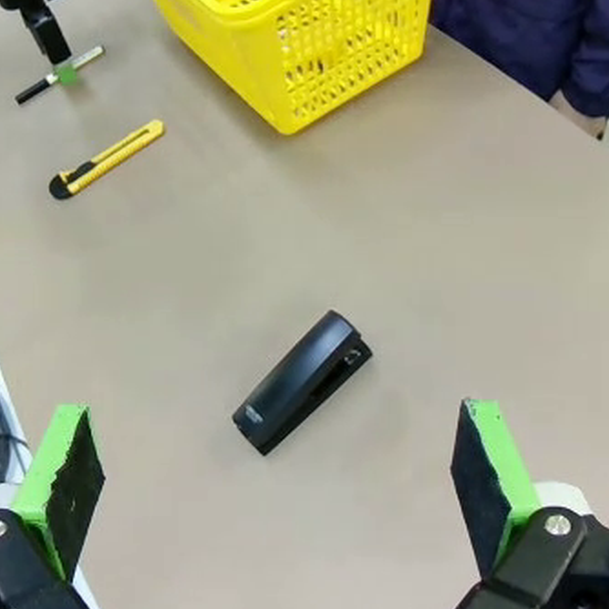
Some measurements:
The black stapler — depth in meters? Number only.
0.469
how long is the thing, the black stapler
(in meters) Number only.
0.113
